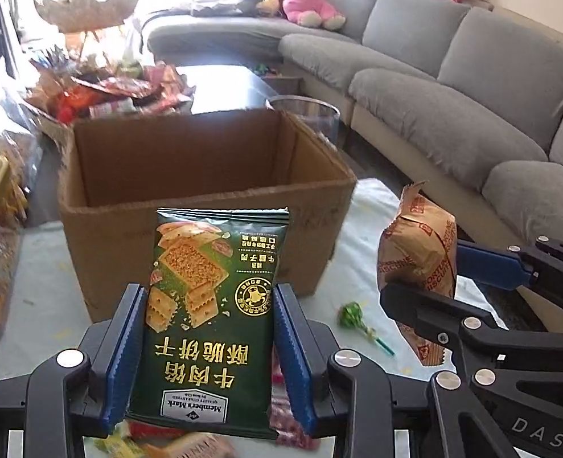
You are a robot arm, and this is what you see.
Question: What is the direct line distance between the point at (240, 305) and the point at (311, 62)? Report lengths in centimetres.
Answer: Approximately 164.9 centimetres.

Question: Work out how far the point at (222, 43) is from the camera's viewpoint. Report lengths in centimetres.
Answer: Close to 168.8 centimetres.

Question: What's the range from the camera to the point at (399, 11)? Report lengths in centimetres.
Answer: About 167.8 centimetres.

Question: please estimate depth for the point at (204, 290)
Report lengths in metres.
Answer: The point at (204, 290) sits about 0.114 metres away.

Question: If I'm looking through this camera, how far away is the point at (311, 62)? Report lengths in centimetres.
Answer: I'd estimate 154.1 centimetres.

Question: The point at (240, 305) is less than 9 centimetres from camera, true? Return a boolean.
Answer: False

